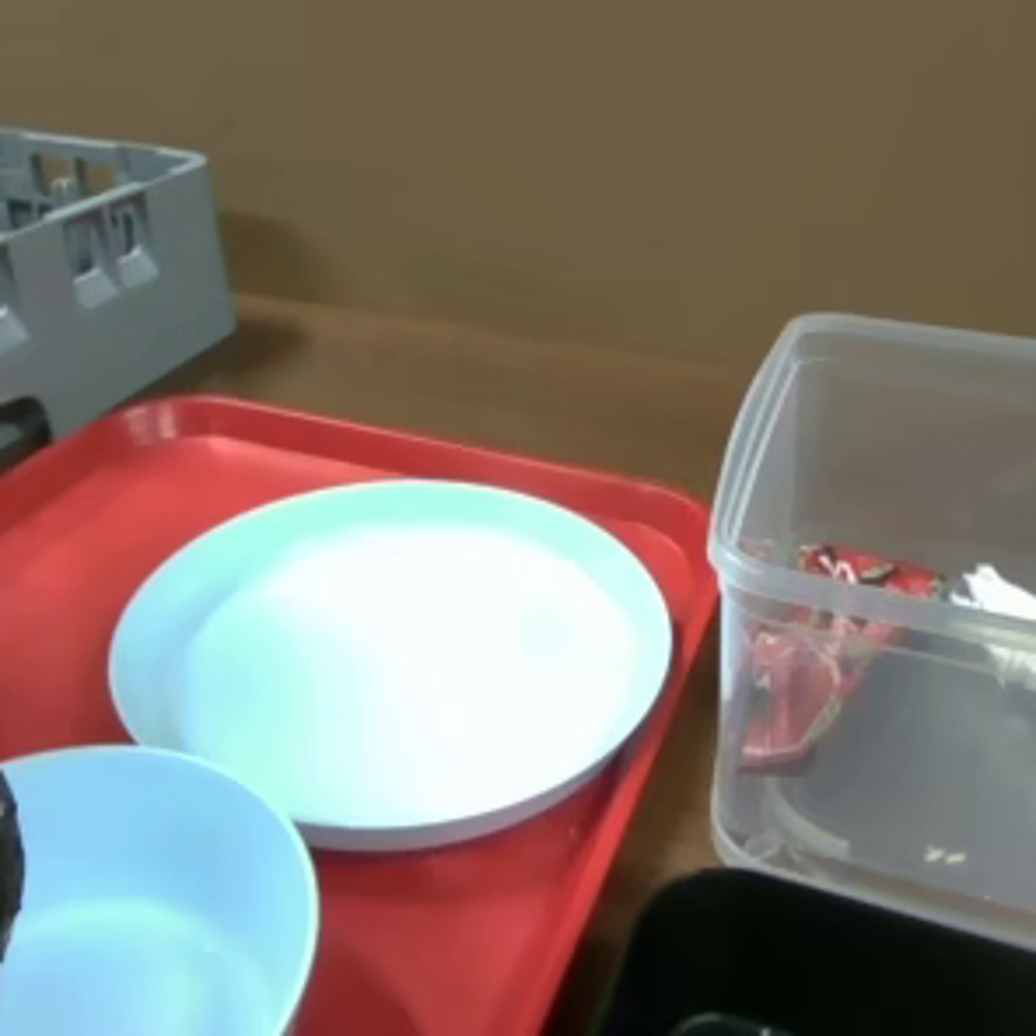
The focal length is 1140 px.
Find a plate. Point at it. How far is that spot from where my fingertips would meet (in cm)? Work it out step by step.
Where the fingertips would meet: at (561, 819), depth ≈ 9.5 cm
Plate: at (400, 645), depth ≈ 39.9 cm
Forward = object depth − fingertip depth = 39.9 − 9.5 = 30.4 cm
Right of the fingertips ≈ -5.7 cm
Down from the fingertips ≈ 5.1 cm
Straight-line distance = √(forward² + right² + down²) = √(30.4² + (-5.7)² + 5.1²) = 31.3 cm
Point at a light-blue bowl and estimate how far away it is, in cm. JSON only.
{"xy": [166, 929], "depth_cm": 28.4}
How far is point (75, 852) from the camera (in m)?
0.284
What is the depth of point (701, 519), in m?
0.462
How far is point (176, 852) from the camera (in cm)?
28.5
